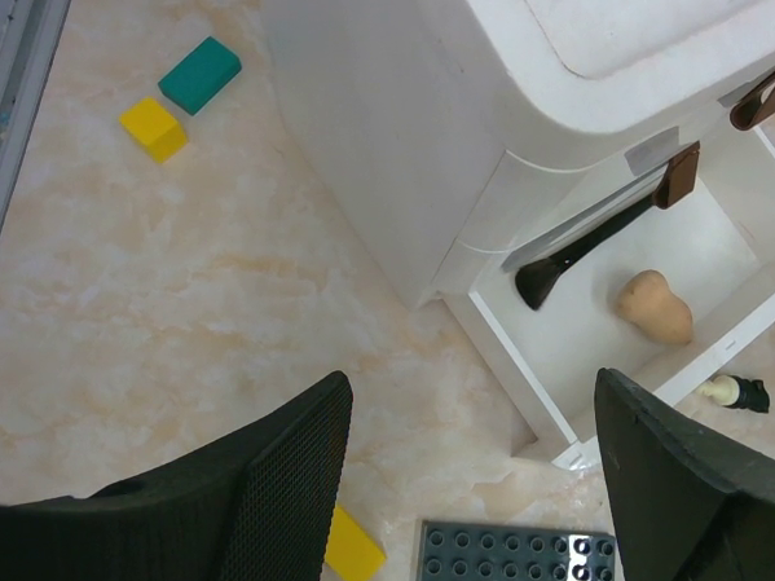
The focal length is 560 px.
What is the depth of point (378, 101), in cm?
22.2
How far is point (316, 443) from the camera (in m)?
0.115
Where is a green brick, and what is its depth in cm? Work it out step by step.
Pixel: (206, 70)
Edge pixels: (172, 101), (227, 50)
Span in the image = sqrt((227 - 172)^2 + (101 - 50)^2) = 75 px
Real span ≈ 5.1 cm
Depth = focal length * real span / span in the image = 560 * 5.1 / 75 = 38.1 cm
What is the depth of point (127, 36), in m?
0.374
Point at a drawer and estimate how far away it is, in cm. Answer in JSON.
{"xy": [743, 246], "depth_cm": 43.5}
